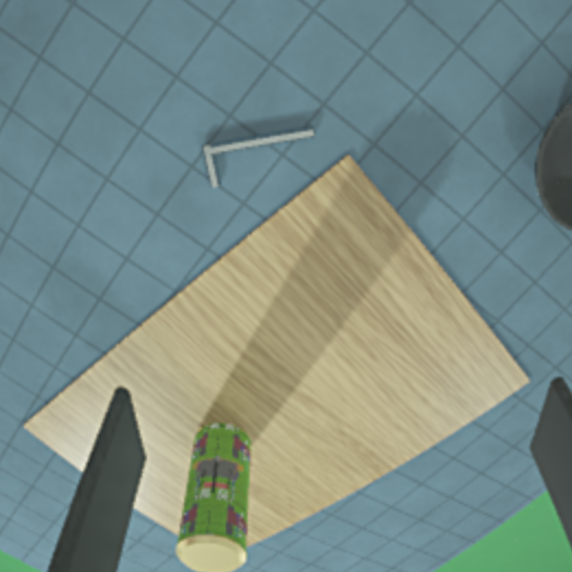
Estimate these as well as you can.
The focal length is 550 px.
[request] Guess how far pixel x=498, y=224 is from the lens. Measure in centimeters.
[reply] About 40.3 centimeters
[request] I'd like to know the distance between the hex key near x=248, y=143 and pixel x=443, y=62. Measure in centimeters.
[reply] About 14.6 centimeters
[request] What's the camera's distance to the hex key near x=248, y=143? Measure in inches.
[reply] About 14.4 inches
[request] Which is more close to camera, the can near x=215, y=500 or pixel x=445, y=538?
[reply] The can near x=215, y=500
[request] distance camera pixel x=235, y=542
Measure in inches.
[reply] About 14.9 inches
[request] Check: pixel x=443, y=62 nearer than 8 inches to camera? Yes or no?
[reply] No
